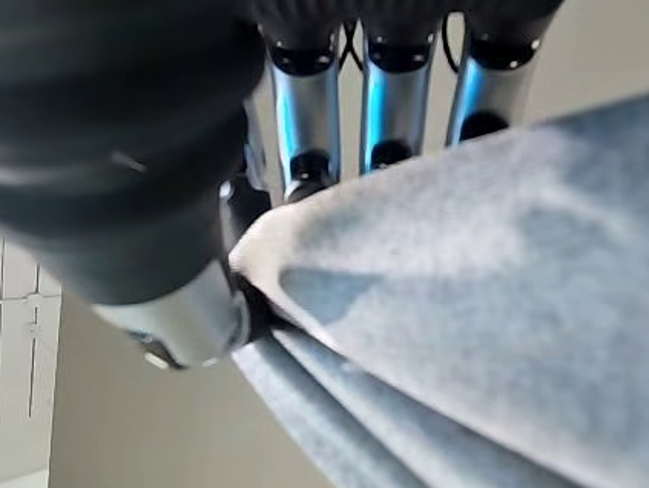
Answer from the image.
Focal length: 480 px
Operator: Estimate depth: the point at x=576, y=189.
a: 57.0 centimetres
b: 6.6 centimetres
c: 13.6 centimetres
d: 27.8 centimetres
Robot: b
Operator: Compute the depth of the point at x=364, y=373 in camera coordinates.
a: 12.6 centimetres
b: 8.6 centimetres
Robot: b
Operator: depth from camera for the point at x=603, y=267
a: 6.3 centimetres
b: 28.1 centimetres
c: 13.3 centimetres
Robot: a
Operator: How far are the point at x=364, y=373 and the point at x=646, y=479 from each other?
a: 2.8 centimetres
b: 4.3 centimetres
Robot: b
